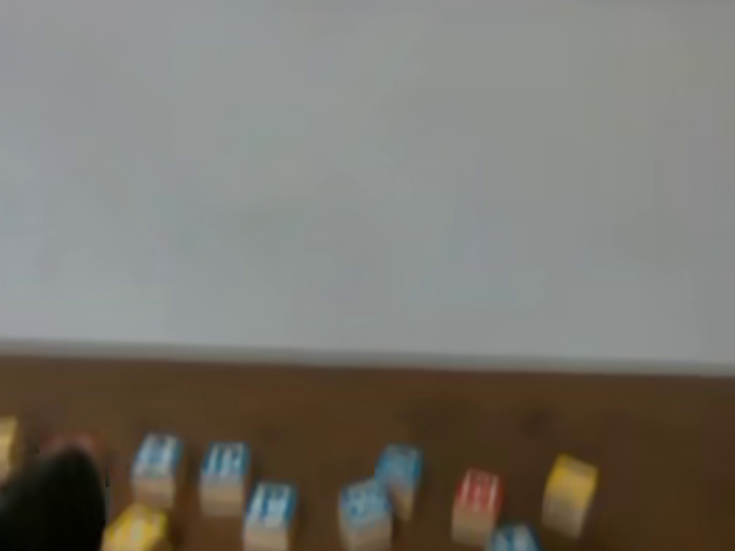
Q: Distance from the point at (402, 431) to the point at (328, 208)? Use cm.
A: Straight line: 20.3 cm.
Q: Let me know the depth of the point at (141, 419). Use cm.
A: Looks like 60.9 cm.
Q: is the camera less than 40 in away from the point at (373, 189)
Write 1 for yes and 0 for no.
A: 1
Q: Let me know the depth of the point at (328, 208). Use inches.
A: Depth: 23.2 in.
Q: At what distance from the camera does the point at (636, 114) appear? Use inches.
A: I'd say 20.6 in.
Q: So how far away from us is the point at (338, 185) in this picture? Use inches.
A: Roughly 22.8 in.
